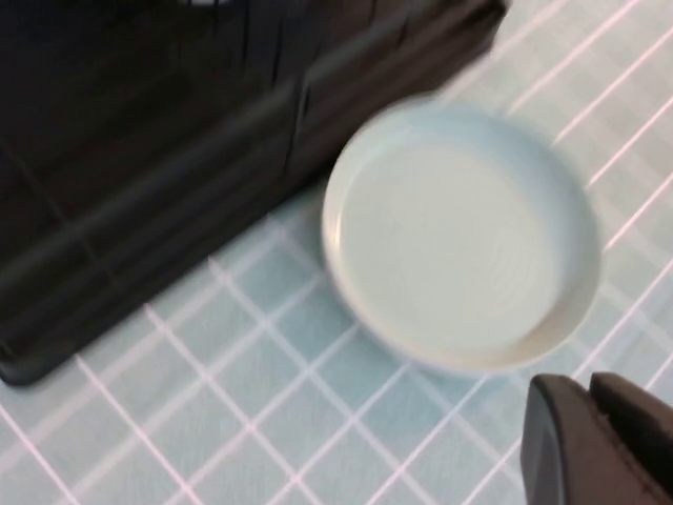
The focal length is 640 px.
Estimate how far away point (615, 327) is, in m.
0.433
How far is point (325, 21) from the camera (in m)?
0.466
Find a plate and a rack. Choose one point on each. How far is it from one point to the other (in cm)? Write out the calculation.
Plate: pixel (463, 237), depth ~ 43.7 cm
Rack: pixel (138, 158), depth ~ 42.3 cm
Difference in the image plane ~ 22.3 cm
Depth difference = 43.7 - 42.3 = 1.4 cm
Total distance = sqrt(difference in the image plane**2 + depth difference**2) = sqrt(22.3**2 + 1.4**2) = 22.3 cm
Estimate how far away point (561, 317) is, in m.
0.411
